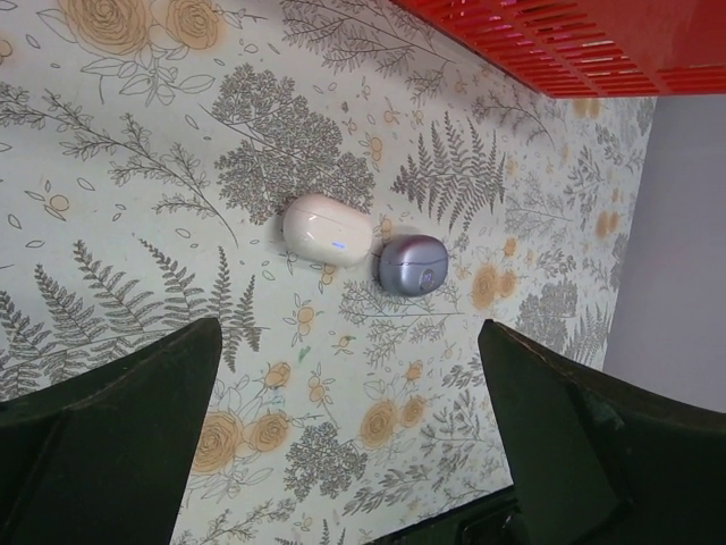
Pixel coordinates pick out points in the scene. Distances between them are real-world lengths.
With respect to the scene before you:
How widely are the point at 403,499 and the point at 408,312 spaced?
0.581ft

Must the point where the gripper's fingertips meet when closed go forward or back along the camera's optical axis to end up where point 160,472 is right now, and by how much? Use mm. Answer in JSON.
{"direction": "back", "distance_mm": 43}

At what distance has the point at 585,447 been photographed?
0.276 feet

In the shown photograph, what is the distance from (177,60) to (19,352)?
161 millimetres

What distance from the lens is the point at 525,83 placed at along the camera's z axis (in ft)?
1.42

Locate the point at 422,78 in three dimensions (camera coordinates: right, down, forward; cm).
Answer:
(5.3, -15.3, 34.4)

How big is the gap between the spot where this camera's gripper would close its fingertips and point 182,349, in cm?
5.4

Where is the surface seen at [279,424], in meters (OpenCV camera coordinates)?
(-0.051, 0.101, 0.304)

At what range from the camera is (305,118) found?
11.09 inches

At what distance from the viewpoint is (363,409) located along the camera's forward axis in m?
0.36

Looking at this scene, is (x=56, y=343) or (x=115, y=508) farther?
(x=56, y=343)

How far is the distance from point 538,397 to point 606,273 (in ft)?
2.07

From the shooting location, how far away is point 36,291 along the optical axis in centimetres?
20.3

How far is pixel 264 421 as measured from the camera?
0.30 m

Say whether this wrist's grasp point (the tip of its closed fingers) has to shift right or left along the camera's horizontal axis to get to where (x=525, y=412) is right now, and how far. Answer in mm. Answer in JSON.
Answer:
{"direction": "right", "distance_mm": 45}

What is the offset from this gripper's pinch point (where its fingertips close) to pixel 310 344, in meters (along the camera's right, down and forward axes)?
(-0.029, 0.029, 0.162)

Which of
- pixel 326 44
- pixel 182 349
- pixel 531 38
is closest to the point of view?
pixel 182 349

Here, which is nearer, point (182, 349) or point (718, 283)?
point (182, 349)

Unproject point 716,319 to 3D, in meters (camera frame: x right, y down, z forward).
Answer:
(0.517, 0.061, 0.627)

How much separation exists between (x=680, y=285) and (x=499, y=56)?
1.679 ft

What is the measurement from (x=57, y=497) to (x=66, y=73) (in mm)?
199

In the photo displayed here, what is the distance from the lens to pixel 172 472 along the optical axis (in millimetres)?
114

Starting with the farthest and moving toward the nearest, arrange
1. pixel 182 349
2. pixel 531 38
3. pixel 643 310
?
pixel 643 310 → pixel 531 38 → pixel 182 349

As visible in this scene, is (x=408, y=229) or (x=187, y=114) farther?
(x=408, y=229)

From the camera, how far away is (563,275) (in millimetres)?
553

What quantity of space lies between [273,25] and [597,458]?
10.60 inches

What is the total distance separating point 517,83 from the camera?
16.83 inches
